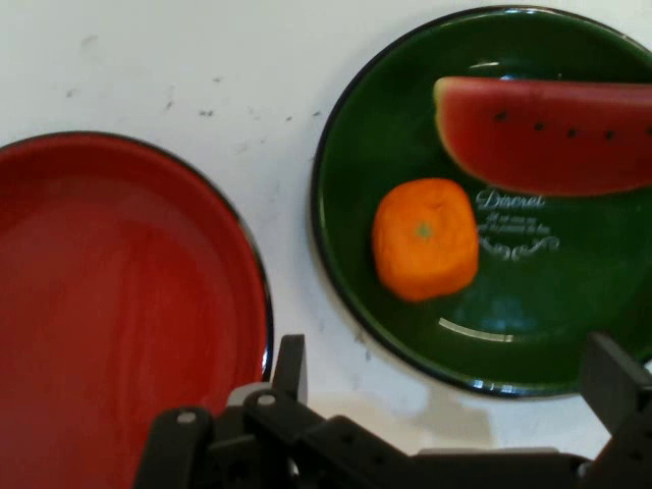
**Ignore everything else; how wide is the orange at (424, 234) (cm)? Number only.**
5.5

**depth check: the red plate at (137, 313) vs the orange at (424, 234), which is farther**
red plate

